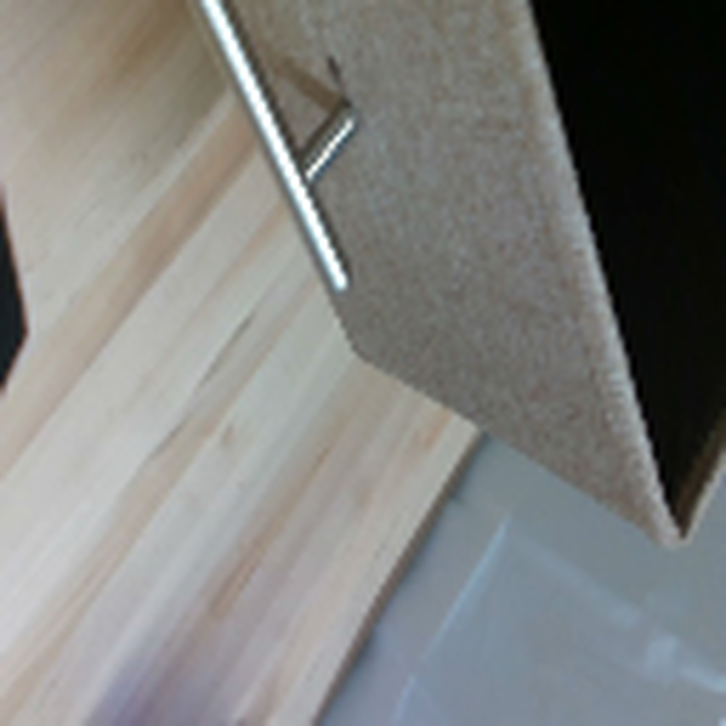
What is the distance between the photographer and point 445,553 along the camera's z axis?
750 millimetres

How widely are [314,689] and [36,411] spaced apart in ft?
1.131

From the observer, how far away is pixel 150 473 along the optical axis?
1.863 ft

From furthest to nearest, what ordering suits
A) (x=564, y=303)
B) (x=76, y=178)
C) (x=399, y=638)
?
(x=399, y=638) > (x=76, y=178) > (x=564, y=303)

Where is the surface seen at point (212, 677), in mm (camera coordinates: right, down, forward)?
(-135, 212, 630)

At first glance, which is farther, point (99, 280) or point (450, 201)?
point (99, 280)

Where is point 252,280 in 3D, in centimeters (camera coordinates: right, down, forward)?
(-9.5, -5.2, 59.8)

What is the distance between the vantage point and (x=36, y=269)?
49.5 cm

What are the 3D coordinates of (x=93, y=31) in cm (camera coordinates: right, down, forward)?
(-18.9, -17.3, 49.4)

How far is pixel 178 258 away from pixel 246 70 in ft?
1.145

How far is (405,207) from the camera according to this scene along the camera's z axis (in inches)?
9.90

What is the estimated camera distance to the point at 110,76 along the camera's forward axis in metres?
0.505

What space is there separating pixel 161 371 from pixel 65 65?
0.594 ft

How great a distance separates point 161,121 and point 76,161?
0.221 feet

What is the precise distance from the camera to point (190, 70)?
54.0cm

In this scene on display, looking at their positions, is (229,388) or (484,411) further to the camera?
(229,388)

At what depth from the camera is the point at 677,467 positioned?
10.10 inches

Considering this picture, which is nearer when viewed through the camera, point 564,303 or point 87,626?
point 564,303

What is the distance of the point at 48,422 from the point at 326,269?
1.124 ft

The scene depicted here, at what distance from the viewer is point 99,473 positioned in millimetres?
544

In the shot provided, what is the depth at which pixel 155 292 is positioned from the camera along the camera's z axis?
0.549 m

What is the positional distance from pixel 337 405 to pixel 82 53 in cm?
31.3

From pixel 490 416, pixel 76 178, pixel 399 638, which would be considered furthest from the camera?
pixel 399 638
